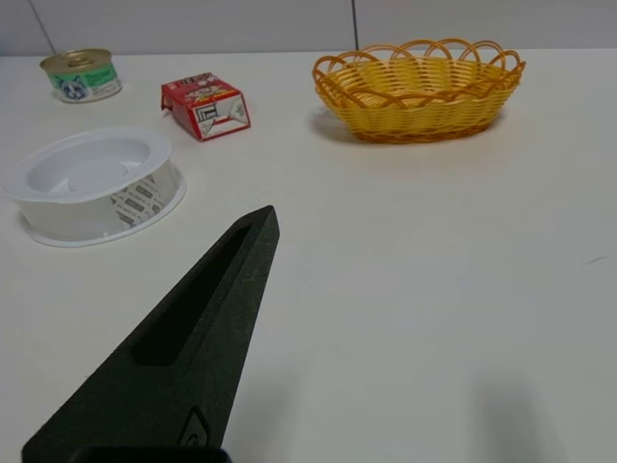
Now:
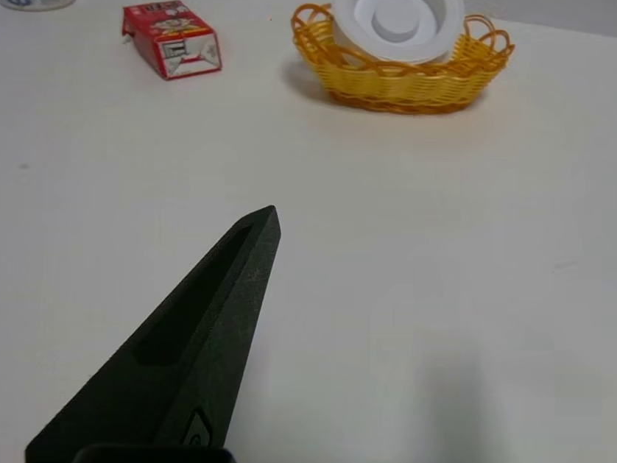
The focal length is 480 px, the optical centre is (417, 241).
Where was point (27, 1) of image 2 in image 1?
[82, 95]
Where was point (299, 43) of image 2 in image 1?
[322, 92]
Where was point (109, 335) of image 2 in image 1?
hidden
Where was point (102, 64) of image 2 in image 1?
[146, 136]
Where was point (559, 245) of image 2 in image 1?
[598, 245]
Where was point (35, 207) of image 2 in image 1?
[91, 265]
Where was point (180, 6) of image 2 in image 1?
[210, 76]
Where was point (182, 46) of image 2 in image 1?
[213, 108]
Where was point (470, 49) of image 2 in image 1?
[482, 73]
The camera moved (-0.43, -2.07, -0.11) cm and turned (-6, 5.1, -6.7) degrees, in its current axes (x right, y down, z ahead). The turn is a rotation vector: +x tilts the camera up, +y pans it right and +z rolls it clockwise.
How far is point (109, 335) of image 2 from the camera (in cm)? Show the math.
In image 1: hidden, so can't triangulate
Depth ≈ 23.0 cm
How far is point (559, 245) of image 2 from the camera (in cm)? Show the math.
In image 1: (598, 245)
Lens distortion: small
Without the rotation = (598, 245) rotated by (6, -5.1, 6.7) degrees = (552, 213)
Shift in y = 213 − 245 = -32 px
Pixels from centre = 213 − 241 = -28 px
Depth = (focal length × move down − pixels from centre × move ahead) / shift = (480 × (-2.07) − (-28) × (-0.11)) / (-32) = (-993.6 − 3.08) / (-32) = -996.68 / (-32) = 31.1 cm
